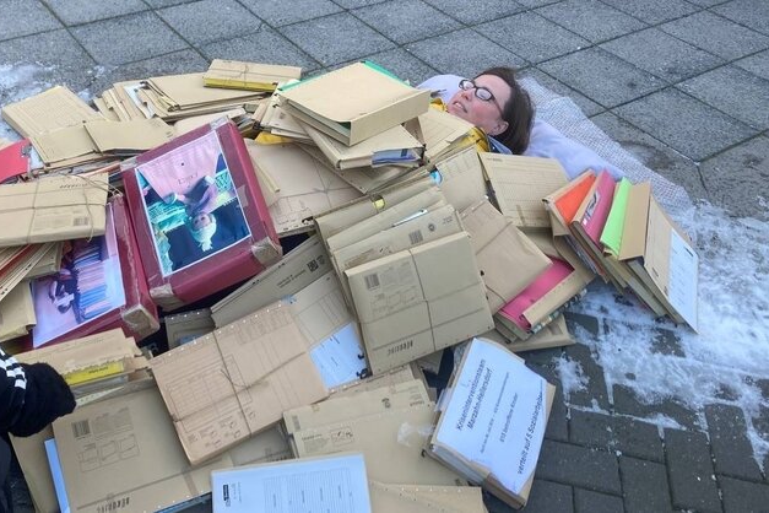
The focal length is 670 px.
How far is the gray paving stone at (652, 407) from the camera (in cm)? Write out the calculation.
Edge pixels: (612, 397), (699, 419)
Real span ≈ 35.4 cm
Apparent span = √((699 − 612)² + (419 − 397)²) = 90 px
Distance = focal length × real span ÷ apparent span = 670 × 35.4 ÷ 90 = 263.5 cm
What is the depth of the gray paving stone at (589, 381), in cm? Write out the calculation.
Edge pixels: (575, 345), (592, 408)
Real span ≈ 26.6 cm
Apparent span = √((592 − 575)² + (408 − 345)²) = 65 px
Distance = focal length × real span ÷ apparent span = 670 × 26.6 ÷ 65 = 274.2 cm
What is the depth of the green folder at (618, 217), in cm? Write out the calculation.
Edge pixels: (623, 177), (608, 254)
Real span ≈ 33.8 cm
Apparent span = √((623 − 608)² + (254 − 177)²) = 78 px
Distance = focal length × real span ÷ apparent span = 670 × 33.8 ÷ 78 = 290.3 cm
